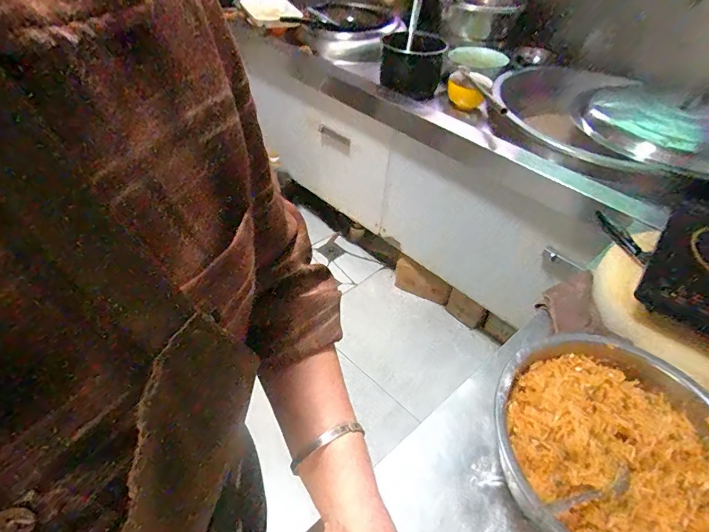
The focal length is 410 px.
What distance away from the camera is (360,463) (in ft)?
0.924

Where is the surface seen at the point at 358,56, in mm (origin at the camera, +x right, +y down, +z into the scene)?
(20, -847, 1719)

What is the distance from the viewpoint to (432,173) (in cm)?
148.1

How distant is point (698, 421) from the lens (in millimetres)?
491

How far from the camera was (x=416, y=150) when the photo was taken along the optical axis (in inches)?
57.63

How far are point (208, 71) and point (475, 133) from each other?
1.205m

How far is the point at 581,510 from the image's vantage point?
0.420m

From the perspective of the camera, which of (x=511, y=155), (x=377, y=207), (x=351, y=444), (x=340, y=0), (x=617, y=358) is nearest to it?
(x=351, y=444)

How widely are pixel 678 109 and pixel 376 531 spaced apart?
5.394 ft

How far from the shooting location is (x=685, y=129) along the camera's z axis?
4.370 feet

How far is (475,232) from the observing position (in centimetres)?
146.9

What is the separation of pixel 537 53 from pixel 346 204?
102.8cm

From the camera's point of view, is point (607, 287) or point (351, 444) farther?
point (607, 287)

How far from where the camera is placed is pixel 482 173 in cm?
130.2

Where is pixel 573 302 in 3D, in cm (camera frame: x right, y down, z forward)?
(40.8, 6.9, 74.6)

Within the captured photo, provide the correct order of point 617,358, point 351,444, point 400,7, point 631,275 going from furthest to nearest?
point 400,7, point 631,275, point 617,358, point 351,444

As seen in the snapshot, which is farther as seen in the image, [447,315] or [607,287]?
[447,315]

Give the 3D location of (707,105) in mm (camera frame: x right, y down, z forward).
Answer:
(1096, -495, 1271)

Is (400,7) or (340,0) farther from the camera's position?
(340,0)

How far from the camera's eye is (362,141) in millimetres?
1634

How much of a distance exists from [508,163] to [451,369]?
0.914 metres

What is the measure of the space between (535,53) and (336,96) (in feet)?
2.945

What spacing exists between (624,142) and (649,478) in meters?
1.179
